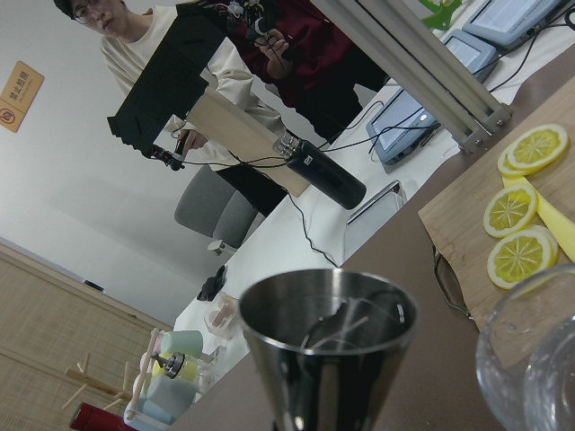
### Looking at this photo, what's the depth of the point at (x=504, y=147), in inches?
18.5 inches.

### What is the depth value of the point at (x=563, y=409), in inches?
5.9 inches.

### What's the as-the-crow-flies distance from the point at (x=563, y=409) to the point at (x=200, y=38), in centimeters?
105.7 centimeters.

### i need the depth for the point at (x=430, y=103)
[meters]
0.499 meters.

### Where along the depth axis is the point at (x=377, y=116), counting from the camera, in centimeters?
102.3 centimeters.

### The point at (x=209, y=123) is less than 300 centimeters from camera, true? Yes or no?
Yes.

